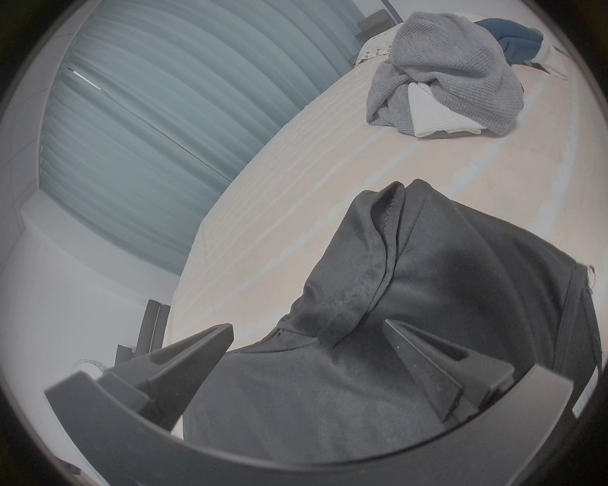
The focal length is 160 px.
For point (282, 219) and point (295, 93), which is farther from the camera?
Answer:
point (295, 93)
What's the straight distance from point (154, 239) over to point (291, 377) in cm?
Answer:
approximately 222.5 cm
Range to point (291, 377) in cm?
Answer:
approximately 11.9 cm
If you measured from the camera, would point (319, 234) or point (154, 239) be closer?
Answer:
point (319, 234)
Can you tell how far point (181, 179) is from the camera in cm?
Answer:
approximately 115.3 cm
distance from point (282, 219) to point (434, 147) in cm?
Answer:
approximately 23.4 cm
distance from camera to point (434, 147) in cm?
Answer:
approximately 13.2 cm
